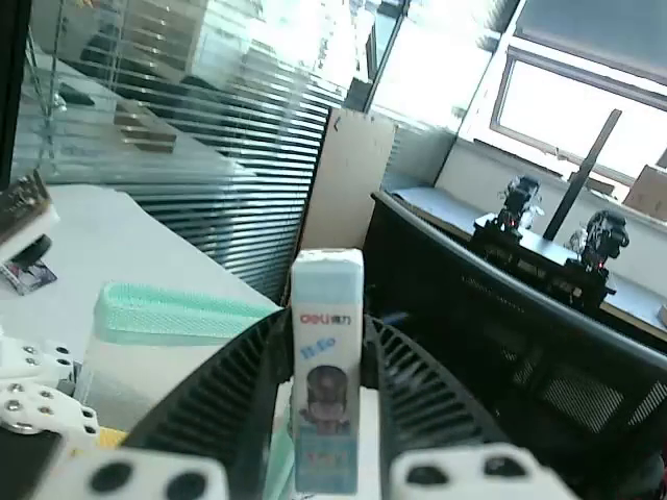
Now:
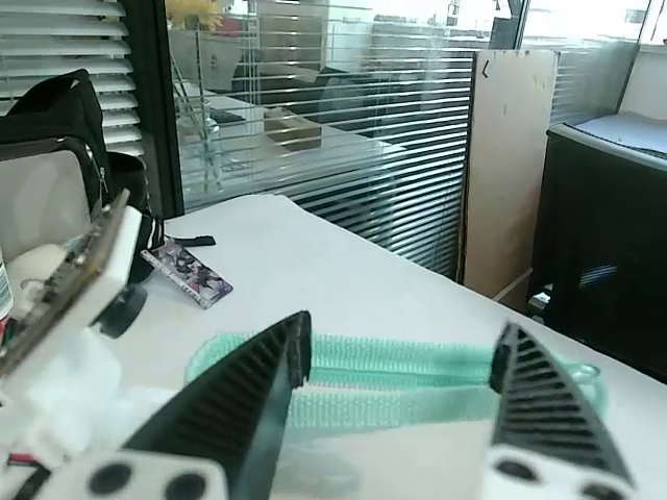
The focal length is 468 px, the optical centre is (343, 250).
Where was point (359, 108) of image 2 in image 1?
[217, 127]
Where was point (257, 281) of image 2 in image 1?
[84, 274]
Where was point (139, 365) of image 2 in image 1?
out of view
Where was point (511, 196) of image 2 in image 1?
[340, 238]
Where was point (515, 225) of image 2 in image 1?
hidden
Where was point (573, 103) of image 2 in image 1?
[402, 170]
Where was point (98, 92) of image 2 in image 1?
out of view
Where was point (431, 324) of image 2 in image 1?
hidden
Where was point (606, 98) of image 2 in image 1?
[427, 173]
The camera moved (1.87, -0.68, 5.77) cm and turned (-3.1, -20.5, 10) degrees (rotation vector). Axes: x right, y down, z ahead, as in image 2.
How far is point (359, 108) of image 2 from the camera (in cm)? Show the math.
Match in image 1: (217, 127)
Lens distortion: small
With the camera's turn undone = (217, 127) rotated by (3.1, 20.5, -10) degrees = (365, 114)
Disparity in x = 365 - 359 = 6 px, too small to triangulate
Depth ≈ 94.1 cm
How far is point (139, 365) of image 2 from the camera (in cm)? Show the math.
Match in image 1: out of view, so can't triangulate
Depth ≈ 43.1 cm
